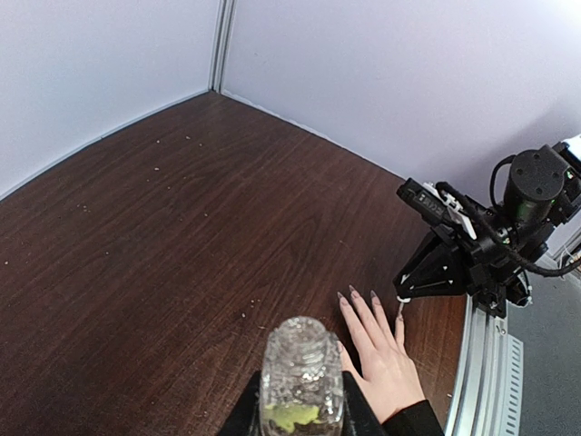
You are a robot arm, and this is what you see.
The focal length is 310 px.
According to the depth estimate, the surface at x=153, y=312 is 30.3 centimeters from the camera.
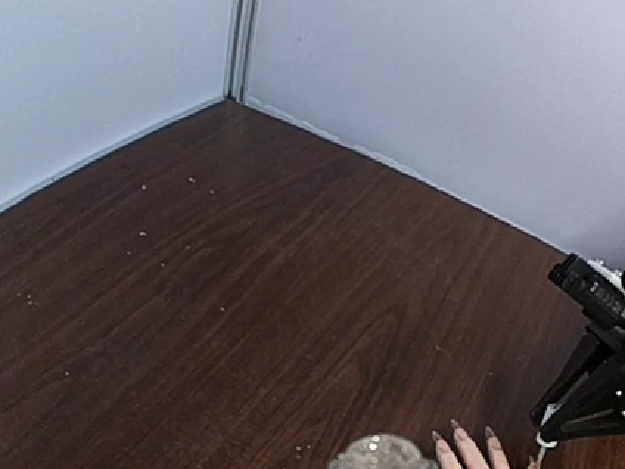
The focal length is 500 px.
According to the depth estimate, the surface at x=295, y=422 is 35.9 centimeters from the camera.
